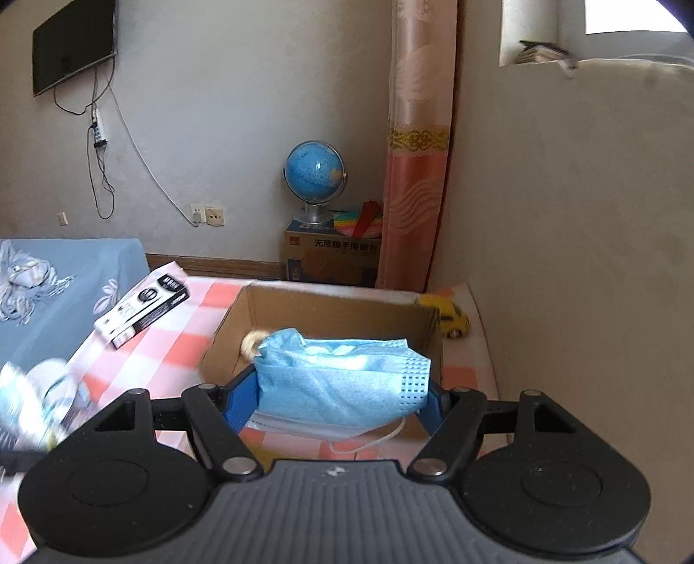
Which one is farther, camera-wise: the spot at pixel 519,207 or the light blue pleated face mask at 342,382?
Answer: I think the spot at pixel 519,207.
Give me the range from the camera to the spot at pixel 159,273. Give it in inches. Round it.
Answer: 21 inches.
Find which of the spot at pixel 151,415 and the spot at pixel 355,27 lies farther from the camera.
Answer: That would be the spot at pixel 355,27.
